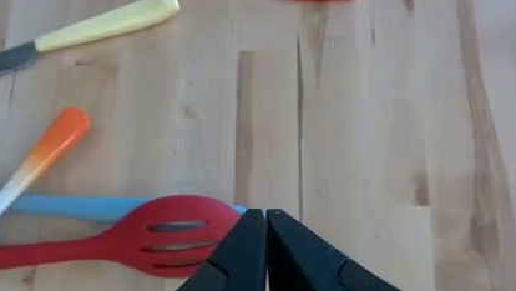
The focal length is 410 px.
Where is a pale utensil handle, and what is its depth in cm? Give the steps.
Location: (145, 13)
Edges: (40, 52), (177, 0)
Size in the image = sqrt((177 - 40)**2 + (52 - 0)**2) = 147 px
Physical size ~ 10.8 cm
Distance = focal length * physical size / size in the image = 410 * 10.8 / 147 = 30.1 cm
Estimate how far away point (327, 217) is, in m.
0.272
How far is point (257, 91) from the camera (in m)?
0.293
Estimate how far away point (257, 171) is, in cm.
28.0
